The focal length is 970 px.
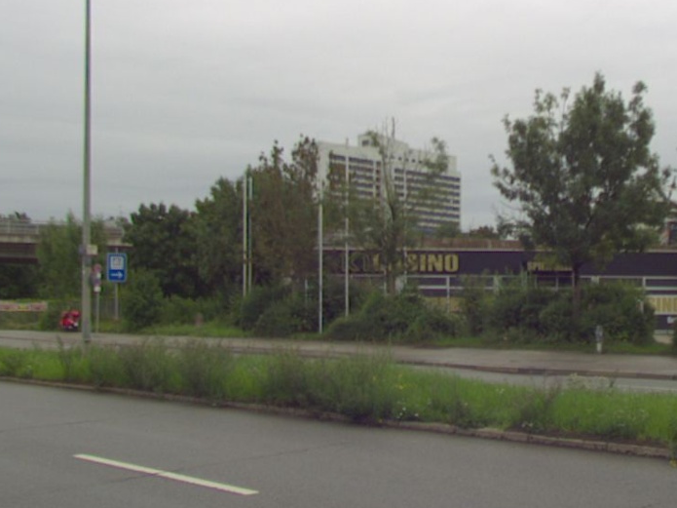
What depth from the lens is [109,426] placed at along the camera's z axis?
11.0 metres

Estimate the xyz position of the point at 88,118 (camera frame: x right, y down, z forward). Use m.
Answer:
(-5.06, -2.68, 20.42)

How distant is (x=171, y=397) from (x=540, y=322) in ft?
69.5

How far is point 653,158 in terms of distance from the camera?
28.6 m

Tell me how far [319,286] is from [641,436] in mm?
32598

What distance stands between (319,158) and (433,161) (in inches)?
210

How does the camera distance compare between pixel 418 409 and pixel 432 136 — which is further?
pixel 432 136

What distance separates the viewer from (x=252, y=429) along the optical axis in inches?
412

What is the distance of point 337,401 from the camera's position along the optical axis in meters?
11.4

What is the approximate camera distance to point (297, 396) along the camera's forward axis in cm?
1246

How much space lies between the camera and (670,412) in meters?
8.69

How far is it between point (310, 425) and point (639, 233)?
22577mm

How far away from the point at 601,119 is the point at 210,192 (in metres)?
33.9

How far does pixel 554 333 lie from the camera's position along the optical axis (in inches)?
1224

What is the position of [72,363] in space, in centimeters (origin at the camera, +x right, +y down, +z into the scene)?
(-458, 186, 1727)

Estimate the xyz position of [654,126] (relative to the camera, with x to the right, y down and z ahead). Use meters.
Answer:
(10.72, -4.21, 32.34)

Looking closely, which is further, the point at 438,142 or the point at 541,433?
the point at 438,142

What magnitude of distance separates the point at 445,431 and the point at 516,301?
24.1 metres

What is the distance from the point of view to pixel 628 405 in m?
8.94

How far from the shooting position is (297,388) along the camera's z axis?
1246 centimetres

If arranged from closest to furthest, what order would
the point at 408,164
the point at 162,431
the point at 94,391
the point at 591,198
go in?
the point at 162,431, the point at 94,391, the point at 591,198, the point at 408,164

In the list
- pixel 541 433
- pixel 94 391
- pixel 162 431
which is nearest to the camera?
pixel 541 433
